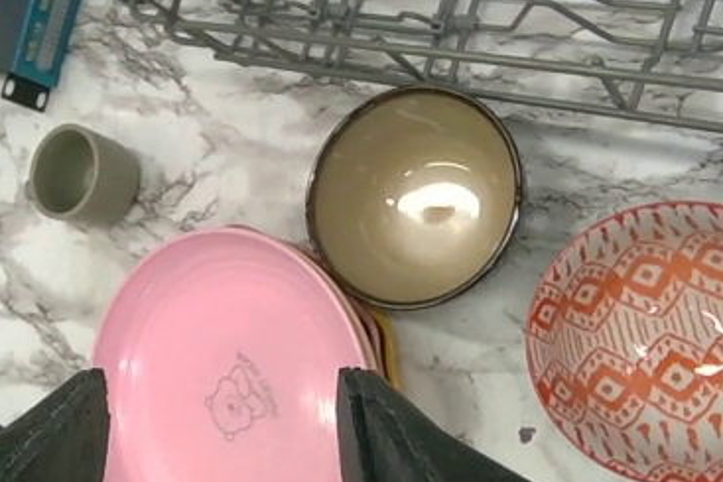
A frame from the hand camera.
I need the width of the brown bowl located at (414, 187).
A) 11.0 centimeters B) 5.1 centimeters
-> A
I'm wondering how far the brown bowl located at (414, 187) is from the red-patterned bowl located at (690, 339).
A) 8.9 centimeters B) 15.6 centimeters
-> B
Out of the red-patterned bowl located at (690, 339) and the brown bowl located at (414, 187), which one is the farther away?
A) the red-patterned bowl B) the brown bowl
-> B
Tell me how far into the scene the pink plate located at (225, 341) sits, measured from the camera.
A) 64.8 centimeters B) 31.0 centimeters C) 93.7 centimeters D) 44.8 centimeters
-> D
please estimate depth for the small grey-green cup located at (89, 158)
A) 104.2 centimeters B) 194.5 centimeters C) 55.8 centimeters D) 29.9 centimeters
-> C
